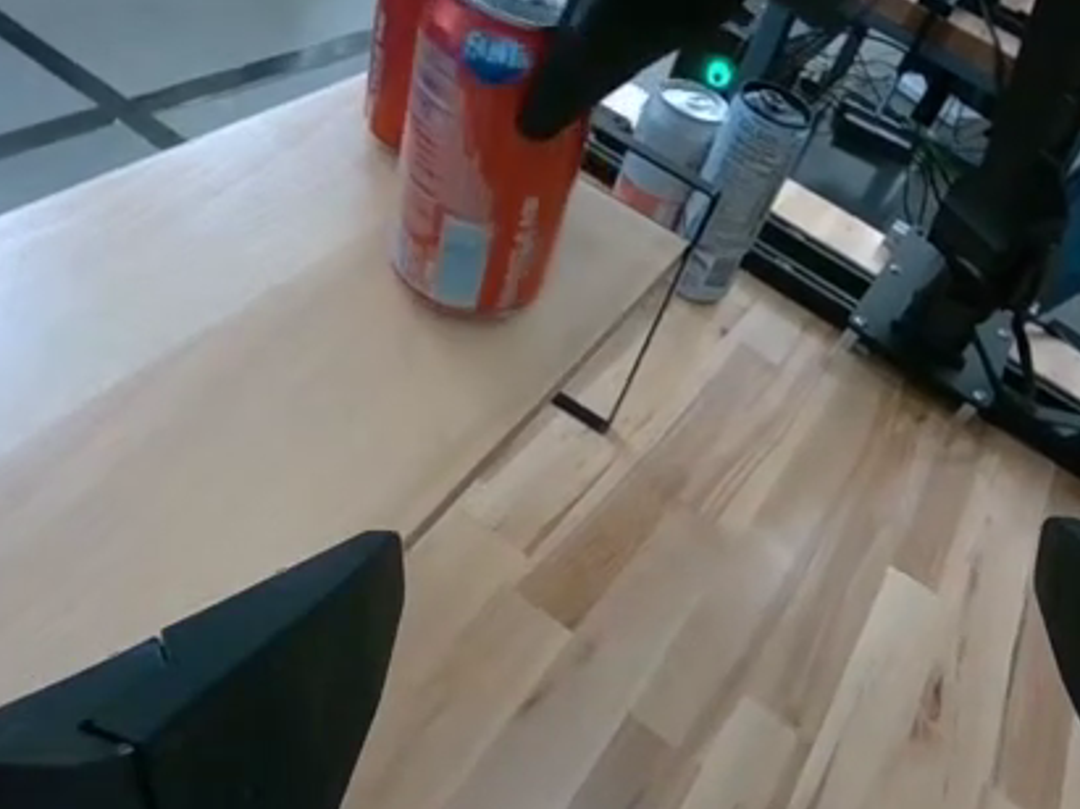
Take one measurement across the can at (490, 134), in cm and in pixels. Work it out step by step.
Real span: about 6.0 cm
Edges: (409, 123), (581, 147)
Apparent span = sqrt((581 - 409)^2 + (147 - 123)^2) = 174 px
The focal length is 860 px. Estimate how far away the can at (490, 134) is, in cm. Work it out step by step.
Distance from the camera = focal length * real span / apparent span = 860 * 6.0 / 174 = 29.7 cm
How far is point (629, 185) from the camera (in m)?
0.646
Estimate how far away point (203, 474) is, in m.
0.264
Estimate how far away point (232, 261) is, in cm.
32.8
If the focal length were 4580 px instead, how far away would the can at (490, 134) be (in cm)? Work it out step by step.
Distance from the camera = focal length * real span / apparent span = 4580 * 6.0 / 174 = 157.9 cm
